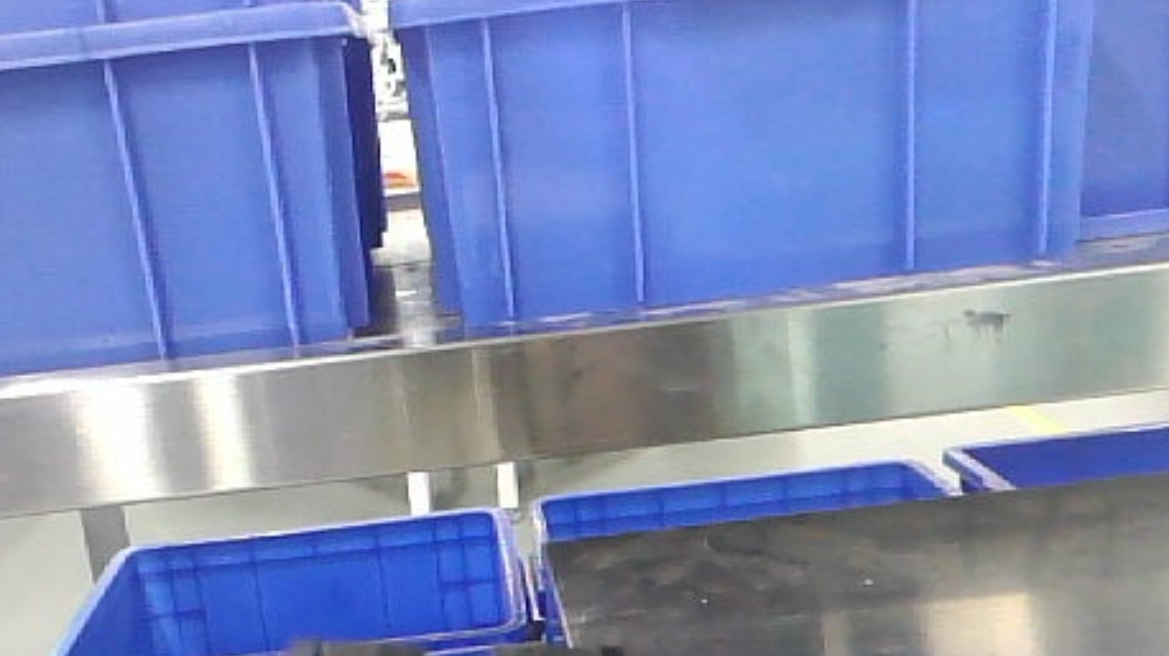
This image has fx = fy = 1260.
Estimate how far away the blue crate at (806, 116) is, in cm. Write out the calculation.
True span: about 32.5 cm
Endpoints: (423, 167), (1086, 80)
Apparent span = sqrt((1086 - 423)^2 + (167 - 80)^2) = 669 px
Distance from the camera = focal length * true span / apparent span = 1260 * 32.5 / 669 = 61.2 cm
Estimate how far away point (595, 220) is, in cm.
62.7
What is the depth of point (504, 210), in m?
0.622
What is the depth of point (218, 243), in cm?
60.9
